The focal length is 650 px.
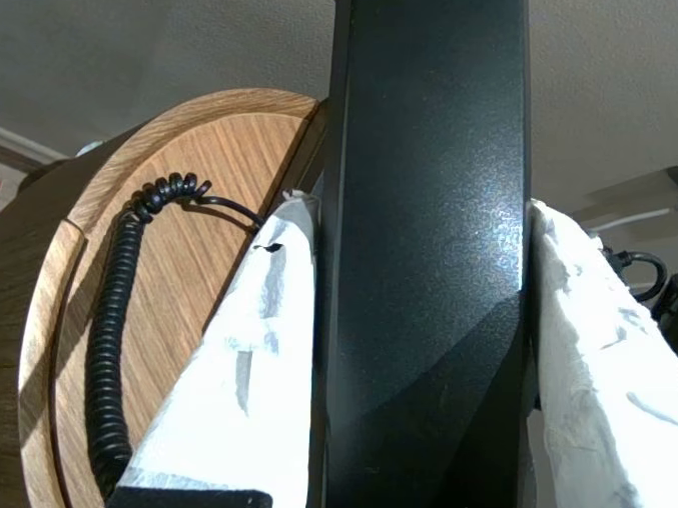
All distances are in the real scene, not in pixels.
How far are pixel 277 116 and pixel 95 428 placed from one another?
0.24 m

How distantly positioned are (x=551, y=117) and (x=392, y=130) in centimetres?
57.5

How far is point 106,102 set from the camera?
69.9 cm

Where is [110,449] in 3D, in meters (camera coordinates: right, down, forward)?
(-0.114, 0.098, 0.329)

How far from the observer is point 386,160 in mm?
106

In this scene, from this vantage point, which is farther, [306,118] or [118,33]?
[118,33]

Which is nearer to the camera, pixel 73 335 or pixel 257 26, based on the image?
pixel 73 335

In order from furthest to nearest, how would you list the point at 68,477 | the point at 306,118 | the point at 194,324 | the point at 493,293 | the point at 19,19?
the point at 19,19 → the point at 306,118 → the point at 194,324 → the point at 68,477 → the point at 493,293

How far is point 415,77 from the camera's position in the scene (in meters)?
0.11

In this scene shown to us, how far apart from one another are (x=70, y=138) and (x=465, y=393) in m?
0.80

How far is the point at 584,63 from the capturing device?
0.55 m

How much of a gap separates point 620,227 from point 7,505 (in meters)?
0.79

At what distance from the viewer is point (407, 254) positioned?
0.10m

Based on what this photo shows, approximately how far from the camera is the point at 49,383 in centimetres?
32.9

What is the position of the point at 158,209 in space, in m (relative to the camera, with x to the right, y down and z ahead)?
(-0.105, -0.026, 0.387)

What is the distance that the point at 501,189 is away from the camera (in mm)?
104

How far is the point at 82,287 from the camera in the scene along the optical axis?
13.69 inches

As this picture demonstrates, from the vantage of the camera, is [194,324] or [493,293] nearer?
[493,293]

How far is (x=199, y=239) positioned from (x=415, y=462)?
333 millimetres

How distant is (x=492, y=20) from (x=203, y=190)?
0.31 metres

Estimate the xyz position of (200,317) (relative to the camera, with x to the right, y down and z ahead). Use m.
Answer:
(-0.085, 0.039, 0.406)

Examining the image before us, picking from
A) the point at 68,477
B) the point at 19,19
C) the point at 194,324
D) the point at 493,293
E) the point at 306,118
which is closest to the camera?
the point at 493,293

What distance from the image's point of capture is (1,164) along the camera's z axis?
0.88 meters
